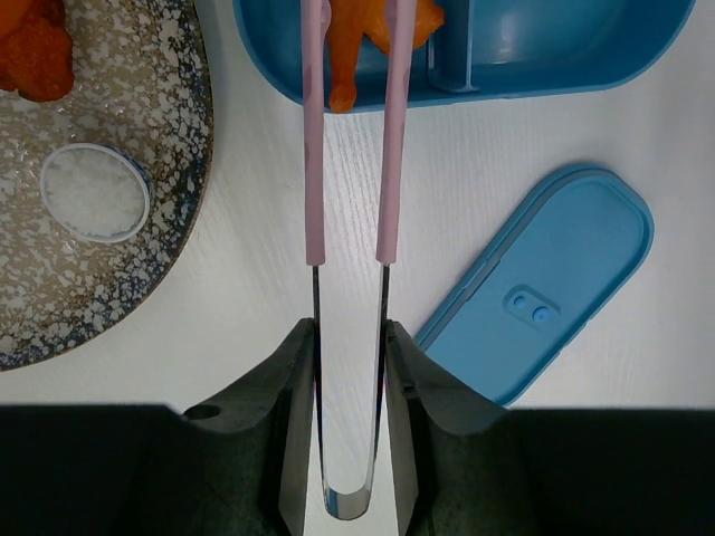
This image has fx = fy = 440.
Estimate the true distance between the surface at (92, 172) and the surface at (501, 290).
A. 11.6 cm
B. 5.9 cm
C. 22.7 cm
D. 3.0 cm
C
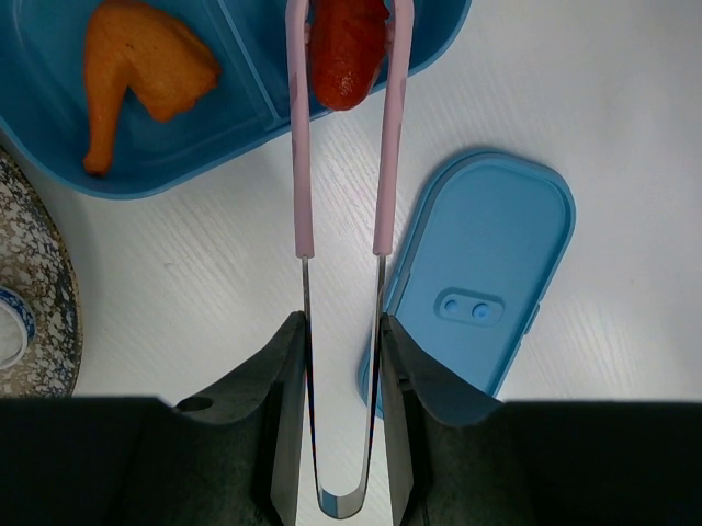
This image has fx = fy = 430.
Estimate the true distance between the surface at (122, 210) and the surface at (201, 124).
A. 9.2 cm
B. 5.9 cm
B
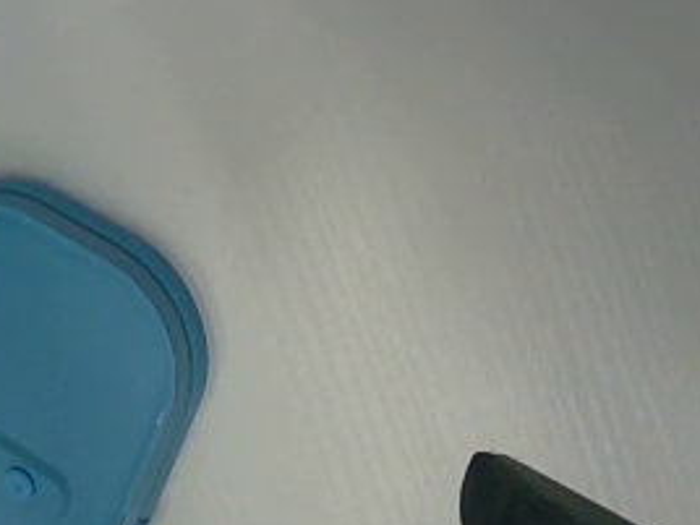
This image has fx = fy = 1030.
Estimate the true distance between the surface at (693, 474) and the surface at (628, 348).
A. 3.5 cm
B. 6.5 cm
A
